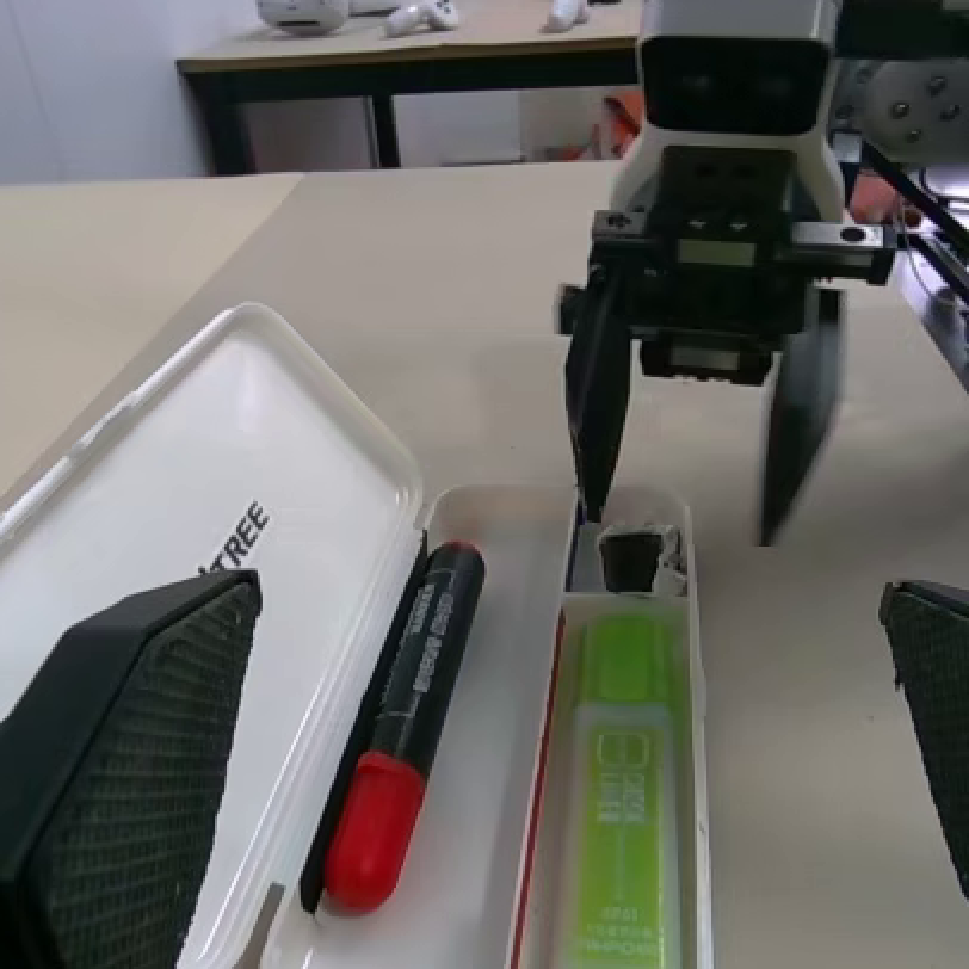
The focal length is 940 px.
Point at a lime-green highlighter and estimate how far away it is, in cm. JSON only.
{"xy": [619, 891], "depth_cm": 19.7}
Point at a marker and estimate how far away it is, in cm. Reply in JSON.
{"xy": [380, 807], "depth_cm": 21.0}
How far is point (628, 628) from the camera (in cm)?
26.4
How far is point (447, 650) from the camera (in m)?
0.251
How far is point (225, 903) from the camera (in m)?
0.196
